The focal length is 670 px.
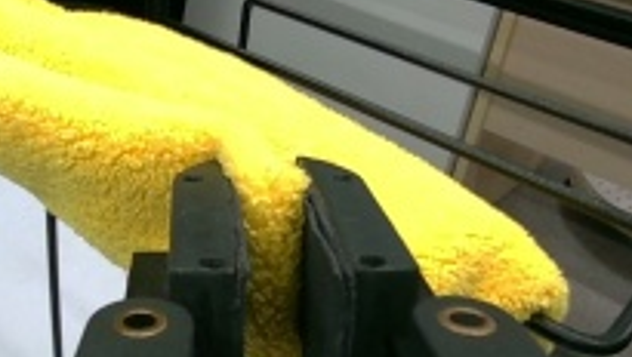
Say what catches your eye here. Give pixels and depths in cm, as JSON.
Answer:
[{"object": "plush cloth", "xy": [78, 96], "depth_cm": 12.6}]

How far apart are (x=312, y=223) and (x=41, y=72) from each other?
0.076 meters

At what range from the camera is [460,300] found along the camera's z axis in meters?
0.078

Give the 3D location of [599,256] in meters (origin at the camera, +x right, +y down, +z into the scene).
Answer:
(0.669, 0.188, 1.746)

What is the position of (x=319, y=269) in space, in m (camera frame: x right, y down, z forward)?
(0.000, 0.012, 0.089)

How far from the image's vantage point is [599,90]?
1.369 m

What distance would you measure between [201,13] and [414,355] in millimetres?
1915

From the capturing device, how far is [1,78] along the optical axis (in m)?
0.128

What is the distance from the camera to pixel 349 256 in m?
0.080

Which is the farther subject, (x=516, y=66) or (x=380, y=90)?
(x=380, y=90)

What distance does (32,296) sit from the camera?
0.472 m

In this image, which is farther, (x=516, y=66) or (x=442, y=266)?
(x=516, y=66)

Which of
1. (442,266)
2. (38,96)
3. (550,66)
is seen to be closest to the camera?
(442,266)

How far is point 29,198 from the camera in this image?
571 millimetres

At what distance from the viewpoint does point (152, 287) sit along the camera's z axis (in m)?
0.084

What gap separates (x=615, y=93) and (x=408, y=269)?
1393 millimetres

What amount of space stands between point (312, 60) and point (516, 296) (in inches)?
64.11

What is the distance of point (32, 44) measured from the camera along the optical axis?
0.153 meters
